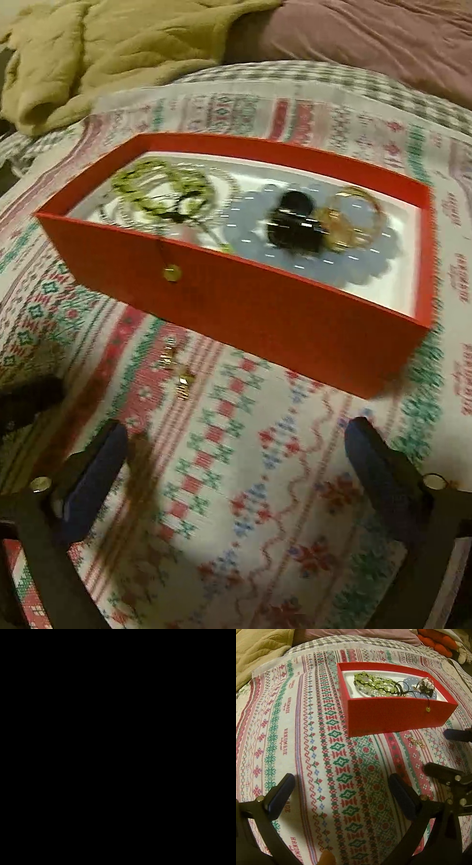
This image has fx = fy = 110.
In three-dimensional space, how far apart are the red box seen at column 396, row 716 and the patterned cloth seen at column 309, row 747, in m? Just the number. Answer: 0.106
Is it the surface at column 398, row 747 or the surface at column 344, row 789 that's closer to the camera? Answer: surface at column 344, row 789
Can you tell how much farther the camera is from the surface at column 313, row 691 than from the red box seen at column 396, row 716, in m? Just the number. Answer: 0.056
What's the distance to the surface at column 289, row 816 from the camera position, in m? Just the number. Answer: 0.088
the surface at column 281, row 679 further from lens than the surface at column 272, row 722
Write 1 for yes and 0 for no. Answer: 1
